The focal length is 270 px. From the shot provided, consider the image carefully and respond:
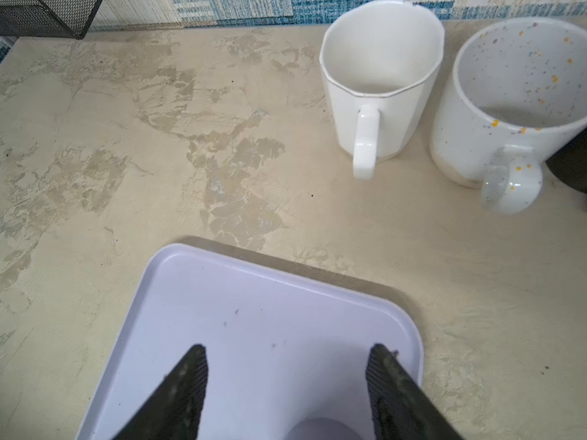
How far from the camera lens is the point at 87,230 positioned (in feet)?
1.101

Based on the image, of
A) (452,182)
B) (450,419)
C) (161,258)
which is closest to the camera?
(450,419)

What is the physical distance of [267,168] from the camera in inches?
12.15

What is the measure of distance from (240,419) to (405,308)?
0.164 metres

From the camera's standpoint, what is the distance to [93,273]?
1.027 ft

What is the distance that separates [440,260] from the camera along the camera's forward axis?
243mm

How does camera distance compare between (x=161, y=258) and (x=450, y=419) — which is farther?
(x=161, y=258)

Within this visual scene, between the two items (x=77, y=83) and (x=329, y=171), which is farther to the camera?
(x=77, y=83)

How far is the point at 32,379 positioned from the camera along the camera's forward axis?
0.945 ft

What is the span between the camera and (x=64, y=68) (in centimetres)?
46.1

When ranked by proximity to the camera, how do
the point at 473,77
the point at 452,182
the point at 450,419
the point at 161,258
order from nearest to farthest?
the point at 450,419 → the point at 473,77 → the point at 452,182 → the point at 161,258

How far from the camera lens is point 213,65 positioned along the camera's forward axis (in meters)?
0.381

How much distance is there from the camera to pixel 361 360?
9.00 inches

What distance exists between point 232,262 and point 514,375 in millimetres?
242

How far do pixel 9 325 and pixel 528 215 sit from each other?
552 millimetres

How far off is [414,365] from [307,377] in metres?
0.085

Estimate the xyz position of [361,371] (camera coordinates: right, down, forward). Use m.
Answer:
(0.055, 0.113, 0.227)

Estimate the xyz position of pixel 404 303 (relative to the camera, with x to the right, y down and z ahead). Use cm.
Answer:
(9.4, 6.6, 23.8)

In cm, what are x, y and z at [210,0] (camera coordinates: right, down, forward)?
(-12.7, -31.4, 40.1)

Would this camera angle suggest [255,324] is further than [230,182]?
No

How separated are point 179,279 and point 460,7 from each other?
44.9cm

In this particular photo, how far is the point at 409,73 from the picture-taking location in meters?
0.235

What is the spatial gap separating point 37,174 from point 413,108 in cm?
49.9
